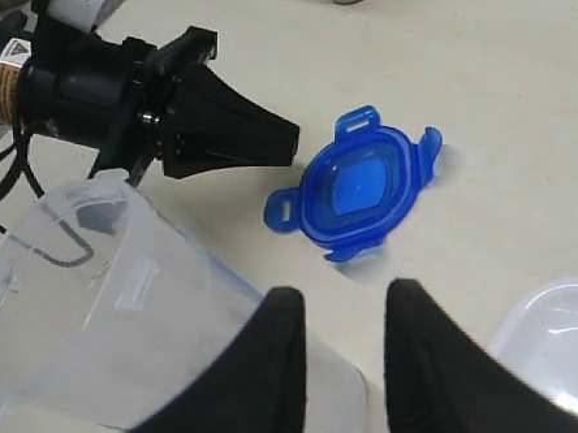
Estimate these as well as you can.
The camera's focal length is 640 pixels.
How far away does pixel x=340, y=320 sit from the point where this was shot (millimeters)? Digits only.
355
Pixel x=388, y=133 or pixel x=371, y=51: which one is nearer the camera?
pixel x=388, y=133
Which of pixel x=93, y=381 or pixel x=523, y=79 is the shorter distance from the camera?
pixel x=93, y=381
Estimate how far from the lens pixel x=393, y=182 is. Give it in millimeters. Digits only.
379
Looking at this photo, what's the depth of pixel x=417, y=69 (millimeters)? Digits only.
424
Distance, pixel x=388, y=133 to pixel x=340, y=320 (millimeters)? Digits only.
123
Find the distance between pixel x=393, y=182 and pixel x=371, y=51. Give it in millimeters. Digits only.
130
